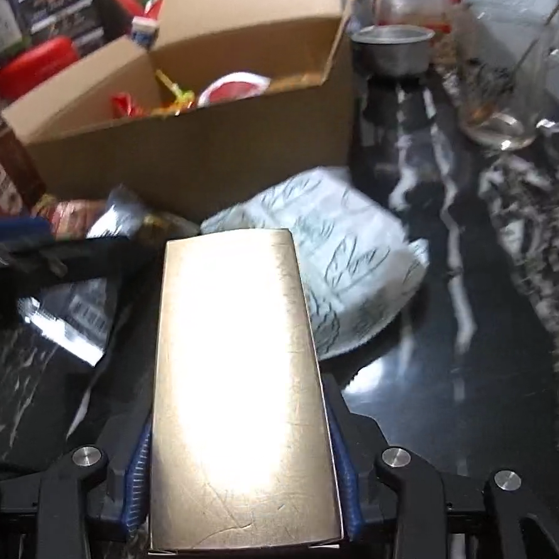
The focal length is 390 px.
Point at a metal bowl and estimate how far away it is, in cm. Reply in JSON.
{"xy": [395, 49], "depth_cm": 33.8}
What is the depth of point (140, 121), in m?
0.211
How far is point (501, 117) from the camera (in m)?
0.230
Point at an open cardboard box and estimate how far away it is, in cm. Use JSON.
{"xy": [200, 146], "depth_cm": 21.7}
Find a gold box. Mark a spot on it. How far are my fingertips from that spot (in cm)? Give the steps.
Where the fingertips would meet: at (245, 386), depth ~ 12.9 cm
Gold box: at (238, 391), depth ~ 9.8 cm
Forward = object depth - fingertip depth = 9.8 - 12.9 = -3.1 cm
Right of the fingertips ~ -0.2 cm
Down from the fingertips ~ -0.7 cm
Distance = sqrt(forward**2 + right**2 + down**2) = sqrt((-3.1)**2 + (-0.2)**2 + (-0.7)**2) = 3.2 cm
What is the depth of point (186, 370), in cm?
10.3
